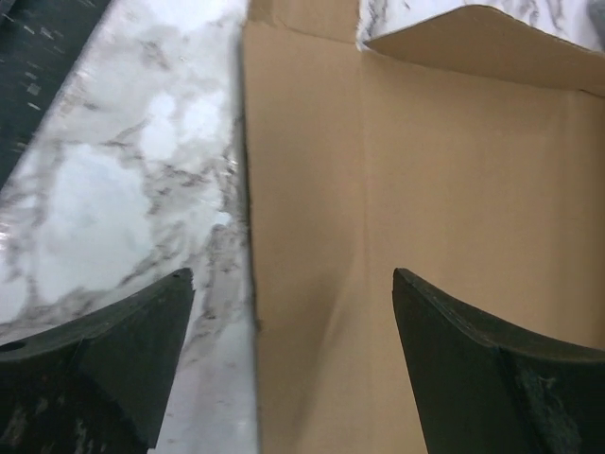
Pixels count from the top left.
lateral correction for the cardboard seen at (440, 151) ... 3.2 in to the right
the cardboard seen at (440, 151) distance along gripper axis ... 3.3 in
